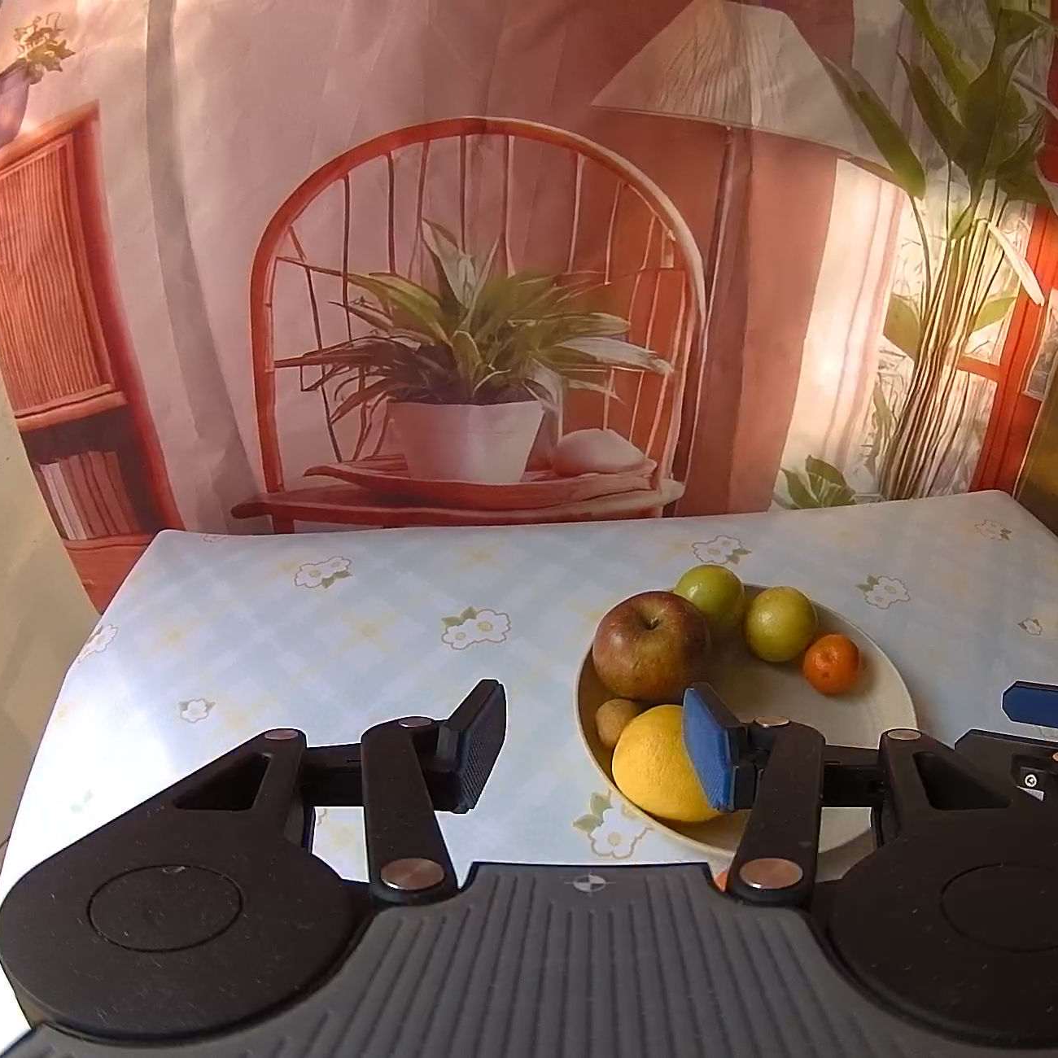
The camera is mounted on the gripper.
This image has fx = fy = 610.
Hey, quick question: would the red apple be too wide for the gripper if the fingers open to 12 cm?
no

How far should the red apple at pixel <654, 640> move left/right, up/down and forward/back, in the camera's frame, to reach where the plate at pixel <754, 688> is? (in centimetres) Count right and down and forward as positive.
[6.6, 3.7, 4.3]

